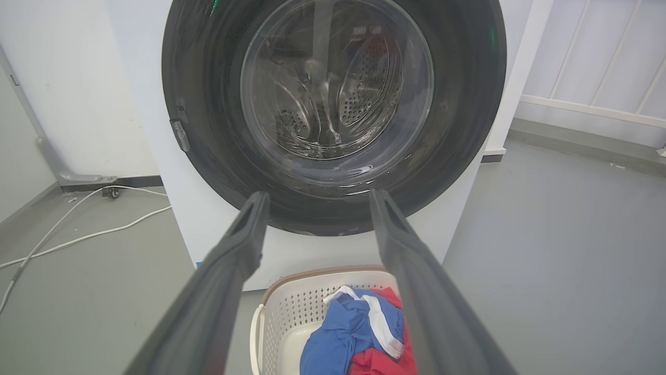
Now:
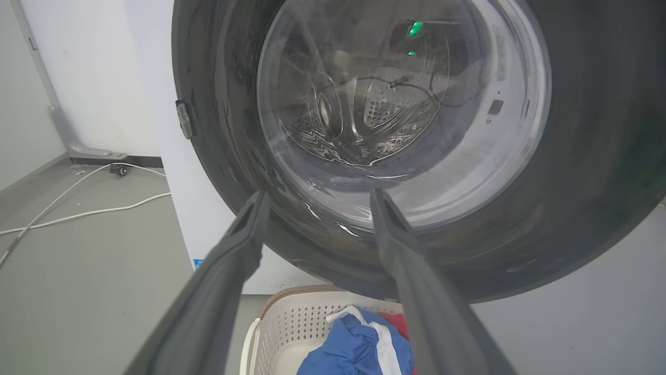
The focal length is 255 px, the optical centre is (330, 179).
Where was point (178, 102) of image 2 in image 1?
[172, 120]
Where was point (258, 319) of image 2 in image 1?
[261, 304]
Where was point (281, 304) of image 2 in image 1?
[281, 291]
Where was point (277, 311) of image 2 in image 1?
[278, 298]
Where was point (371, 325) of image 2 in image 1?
[363, 298]
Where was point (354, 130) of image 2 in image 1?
[331, 130]
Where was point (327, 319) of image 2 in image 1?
[324, 301]
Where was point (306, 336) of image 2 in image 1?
[307, 320]
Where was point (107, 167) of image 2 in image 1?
[99, 192]
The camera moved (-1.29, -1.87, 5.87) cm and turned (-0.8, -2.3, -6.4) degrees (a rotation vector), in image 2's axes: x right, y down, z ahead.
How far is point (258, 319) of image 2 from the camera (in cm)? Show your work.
Same point in image 1: (261, 304)
Lens distortion: small
With the camera's turn undone = (261, 304) rotated by (0.8, 2.3, 6.4) degrees = (259, 291)
Disparity in y = 291 - 319 = -28 px
Pixels from centre = 291 - 179 = 112 px
Depth = (focal length * move down - pixels from centre * move ahead) / disparity = (255 * (-1.87) - 112 * 5.87) / (-28) = (-476.85 - 657.44) / (-28) = -1134.29 / (-28) = 40.5 cm
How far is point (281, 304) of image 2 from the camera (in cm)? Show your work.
Same point in image 1: (281, 291)
Lens distortion: small
With the camera's turn undone = (281, 291) rotated by (0.8, 2.3, 6.4) degrees = (280, 280)
Disparity in y = 280 - 304 = -24 px
Pixels from centre = 280 - 179 = 101 px
Depth = (focal length * move down - pixels from centre * move ahead) / disparity = (255 * (-1.87) - 101 * 5.87) / (-24) = (-476.85 - 592.87) / (-24) = -1069.72 / (-24) = 44.6 cm
